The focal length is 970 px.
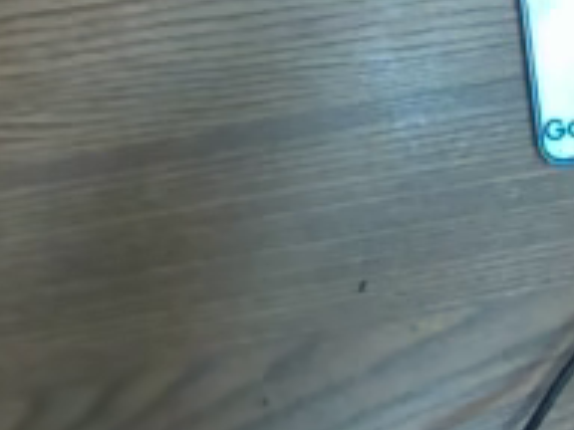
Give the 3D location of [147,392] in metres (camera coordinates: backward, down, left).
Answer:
(-0.407, 0.071, 0.055)

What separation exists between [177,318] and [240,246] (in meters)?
0.038

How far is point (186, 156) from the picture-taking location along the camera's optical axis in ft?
1.303

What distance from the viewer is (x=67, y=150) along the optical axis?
39.8cm

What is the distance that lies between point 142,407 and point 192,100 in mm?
126

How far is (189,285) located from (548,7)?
0.184m

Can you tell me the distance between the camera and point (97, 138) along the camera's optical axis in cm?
39.7

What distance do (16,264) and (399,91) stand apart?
0.169m

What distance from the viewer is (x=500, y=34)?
1.282 ft

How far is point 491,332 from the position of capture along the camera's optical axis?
0.403 m

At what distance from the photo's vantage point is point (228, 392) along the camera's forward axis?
1.335 ft

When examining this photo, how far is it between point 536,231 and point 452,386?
73 mm

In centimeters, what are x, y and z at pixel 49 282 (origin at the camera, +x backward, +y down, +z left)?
(-40.3, 2.6, 9.4)

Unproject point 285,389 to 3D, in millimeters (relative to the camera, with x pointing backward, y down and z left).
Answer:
(-407, 70, 0)

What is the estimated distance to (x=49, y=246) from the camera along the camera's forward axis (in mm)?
402

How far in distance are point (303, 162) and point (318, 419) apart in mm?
105

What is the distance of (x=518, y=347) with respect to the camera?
0.404 metres

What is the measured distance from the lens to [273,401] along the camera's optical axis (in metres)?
0.407
